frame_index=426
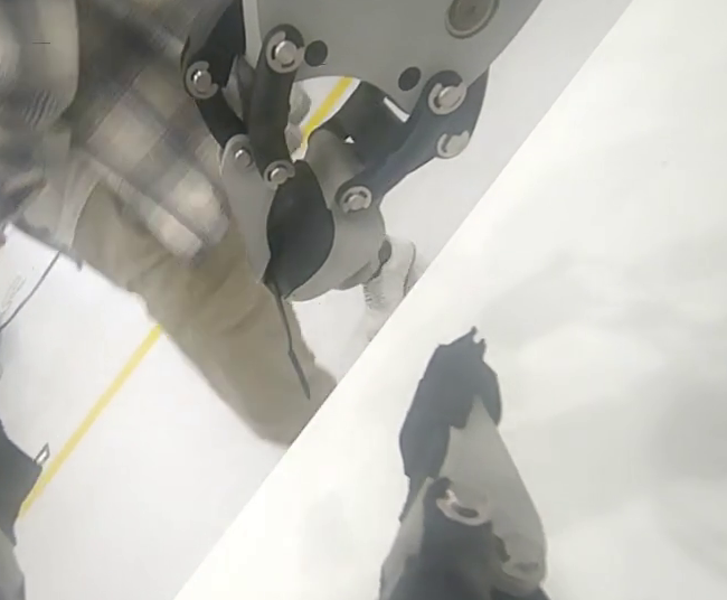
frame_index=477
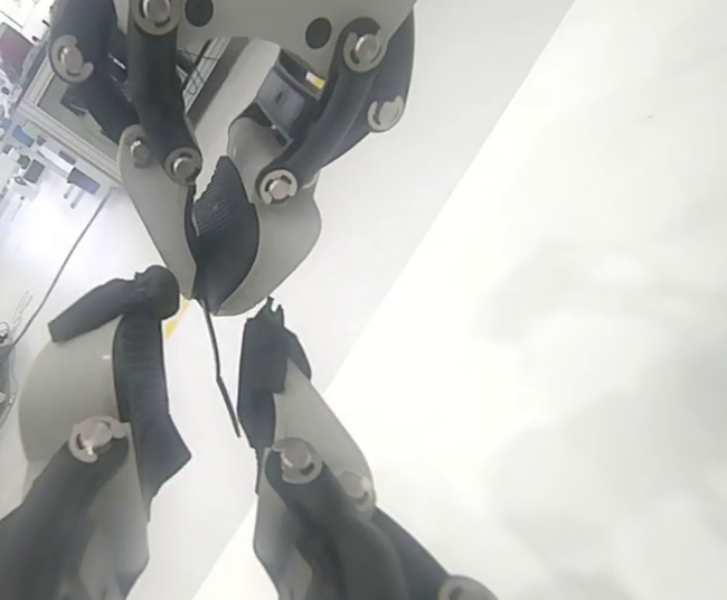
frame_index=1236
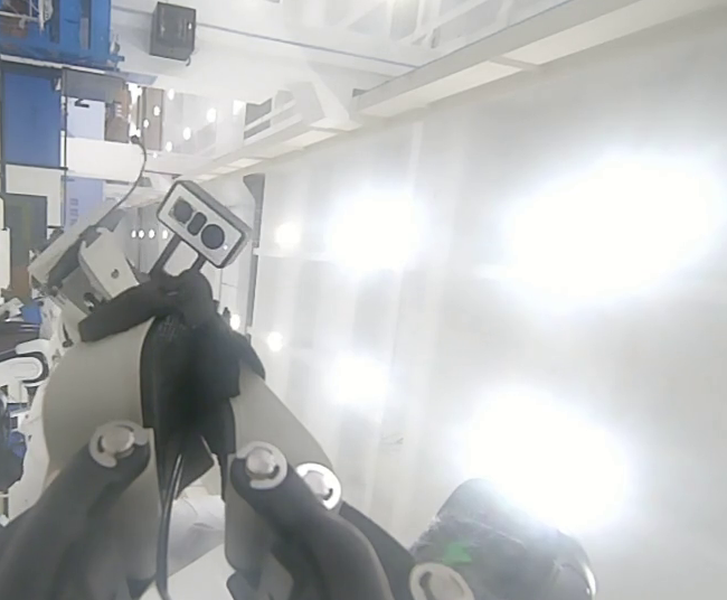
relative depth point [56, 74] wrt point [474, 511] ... 555.2 centimetres.
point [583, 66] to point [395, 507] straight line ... 544.2 centimetres.
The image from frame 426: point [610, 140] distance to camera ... 42.0 centimetres.
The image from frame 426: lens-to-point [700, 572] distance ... 25.9 centimetres.
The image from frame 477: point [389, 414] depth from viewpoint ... 36.3 centimetres.
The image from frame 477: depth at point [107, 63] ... 10.3 centimetres.
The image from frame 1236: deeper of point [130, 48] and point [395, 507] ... Point [395, 507].
